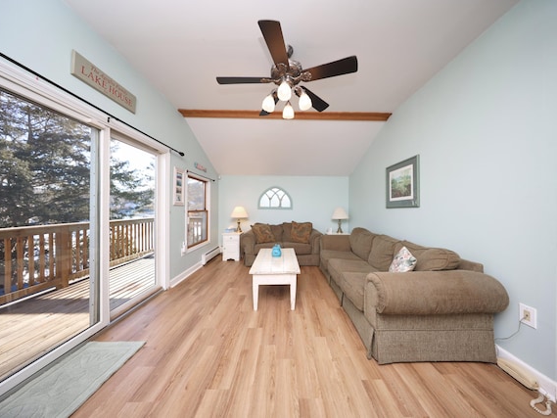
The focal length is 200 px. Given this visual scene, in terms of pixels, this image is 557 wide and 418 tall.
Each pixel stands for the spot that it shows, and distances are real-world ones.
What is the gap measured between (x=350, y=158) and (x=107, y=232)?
4091mm

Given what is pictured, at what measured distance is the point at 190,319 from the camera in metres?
2.07

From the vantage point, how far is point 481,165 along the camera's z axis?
1.53m

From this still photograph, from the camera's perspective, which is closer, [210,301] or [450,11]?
[450,11]

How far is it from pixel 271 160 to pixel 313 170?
1089 mm

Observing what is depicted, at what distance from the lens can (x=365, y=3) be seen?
1.38m

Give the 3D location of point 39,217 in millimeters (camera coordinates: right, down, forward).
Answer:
(-1717, 65, 1563)

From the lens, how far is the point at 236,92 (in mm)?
2656

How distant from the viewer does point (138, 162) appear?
2.58 metres

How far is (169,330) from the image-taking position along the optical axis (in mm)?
1900

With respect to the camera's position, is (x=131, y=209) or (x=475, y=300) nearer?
(x=475, y=300)

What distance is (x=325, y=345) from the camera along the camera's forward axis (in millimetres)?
1600

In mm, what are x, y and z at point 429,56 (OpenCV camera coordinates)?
(1477, -1482, 1828)

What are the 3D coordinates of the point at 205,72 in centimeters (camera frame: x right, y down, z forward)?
(-80, -151, 227)

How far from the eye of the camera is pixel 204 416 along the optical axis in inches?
43.1

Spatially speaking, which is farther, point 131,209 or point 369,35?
point 131,209

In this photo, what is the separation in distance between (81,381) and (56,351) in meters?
0.38

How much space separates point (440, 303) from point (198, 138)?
4.12 m

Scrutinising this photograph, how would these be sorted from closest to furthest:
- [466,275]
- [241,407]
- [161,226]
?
[241,407] → [466,275] → [161,226]

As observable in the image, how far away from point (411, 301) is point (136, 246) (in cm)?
444

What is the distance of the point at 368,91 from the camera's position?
250cm

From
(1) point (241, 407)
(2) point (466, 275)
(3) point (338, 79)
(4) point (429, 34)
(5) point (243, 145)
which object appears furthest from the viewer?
(5) point (243, 145)

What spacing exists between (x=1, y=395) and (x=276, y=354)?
1.60 meters
